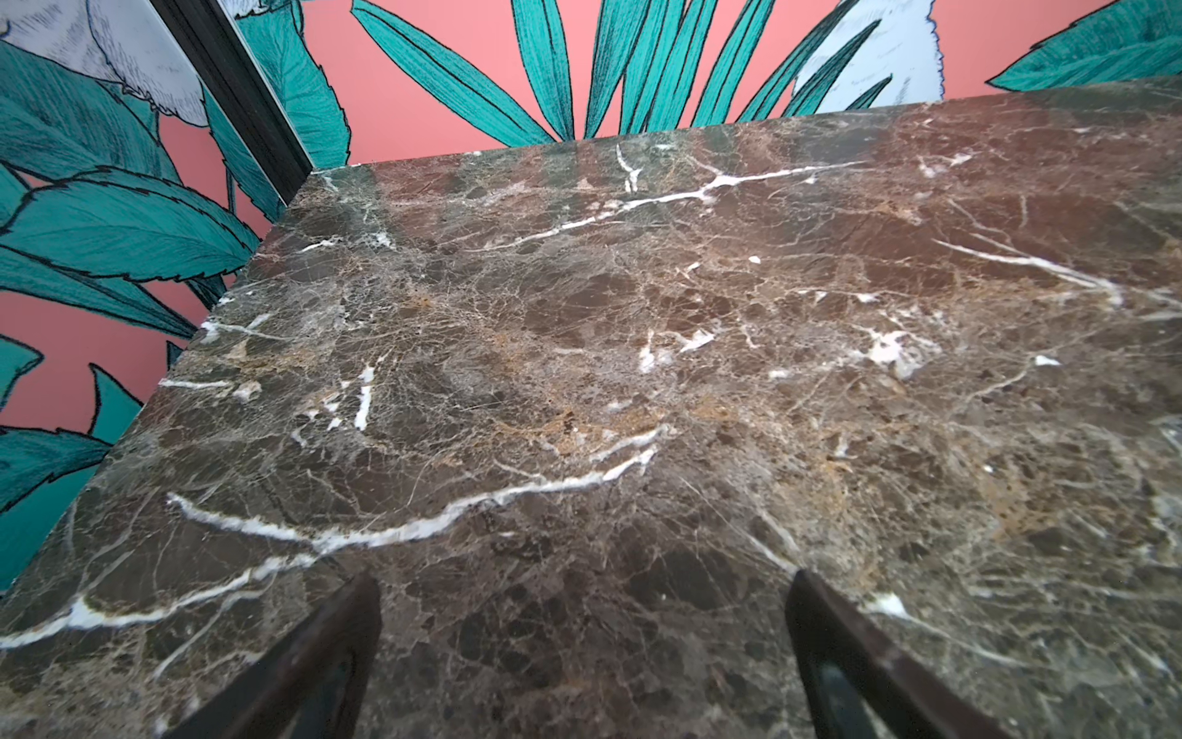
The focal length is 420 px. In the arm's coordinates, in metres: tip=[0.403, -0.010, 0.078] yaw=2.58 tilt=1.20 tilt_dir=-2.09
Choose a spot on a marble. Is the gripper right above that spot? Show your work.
Marble: at (580, 383)
Going straight down, the gripper lands at: (596, 650)
Gap right in the image ≈ -0.003 m
Gap up in the image ≈ 0.107 m
Image right, in the arm's axes = (cos(yaw), sin(yaw)) = (cos(2.58), sin(2.58)) = (-0.846, 0.533)
Image up, in the arm's axes = (-sin(yaw), cos(yaw)) = (-0.533, -0.846)
Move = gap right × image right + gap up × image up = -0.003 × (-0.846, 0.533) + 0.107 × (-0.533, -0.846) = (-0.054, -0.092) m
New position = tip + move = (0.403, -0.010) + (-0.054, -0.092) = (0.349, -0.102) m
Distance to move = √((-0.054)² + (-0.092)²) = 0.107 m
Lined up (within 0.02 m)? 0.107 ≥ 0.02, so no
